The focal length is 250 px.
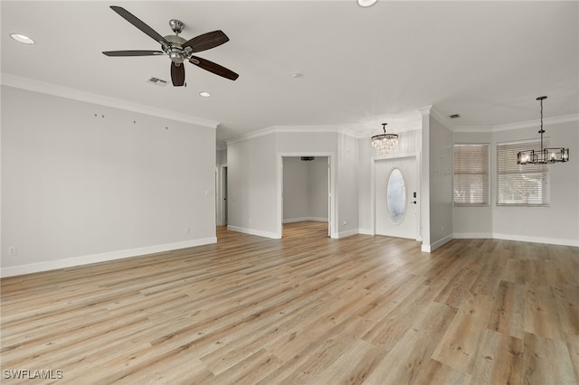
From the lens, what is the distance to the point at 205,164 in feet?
19.6

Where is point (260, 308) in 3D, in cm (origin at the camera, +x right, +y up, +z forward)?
(-31, -124, 271)

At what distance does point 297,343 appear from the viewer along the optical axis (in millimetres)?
2086

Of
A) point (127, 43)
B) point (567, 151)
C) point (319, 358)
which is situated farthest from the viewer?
point (567, 151)

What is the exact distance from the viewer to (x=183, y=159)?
5598 millimetres

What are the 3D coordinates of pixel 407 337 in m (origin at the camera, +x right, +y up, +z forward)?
(1.01, -1.24, 2.18)

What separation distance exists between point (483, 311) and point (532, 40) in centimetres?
297

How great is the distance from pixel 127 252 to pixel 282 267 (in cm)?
302

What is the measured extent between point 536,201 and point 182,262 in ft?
26.4

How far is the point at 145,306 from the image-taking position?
9.07 feet

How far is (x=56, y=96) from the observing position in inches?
161

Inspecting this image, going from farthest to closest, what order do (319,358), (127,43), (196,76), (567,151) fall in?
(567,151)
(196,76)
(127,43)
(319,358)

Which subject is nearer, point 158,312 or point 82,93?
point 158,312

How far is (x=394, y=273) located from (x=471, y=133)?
511 centimetres

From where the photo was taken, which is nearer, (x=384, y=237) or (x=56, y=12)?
(x=56, y=12)

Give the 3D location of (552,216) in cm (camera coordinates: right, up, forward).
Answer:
(610, -56, 591)

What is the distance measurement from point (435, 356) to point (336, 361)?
762 millimetres

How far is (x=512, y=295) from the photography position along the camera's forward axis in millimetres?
3074

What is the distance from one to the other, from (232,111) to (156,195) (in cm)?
232

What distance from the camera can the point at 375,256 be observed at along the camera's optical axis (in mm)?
4848

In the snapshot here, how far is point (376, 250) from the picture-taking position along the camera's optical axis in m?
5.28

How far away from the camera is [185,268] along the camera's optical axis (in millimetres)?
4082

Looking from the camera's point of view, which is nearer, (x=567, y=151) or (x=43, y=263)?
(x=43, y=263)
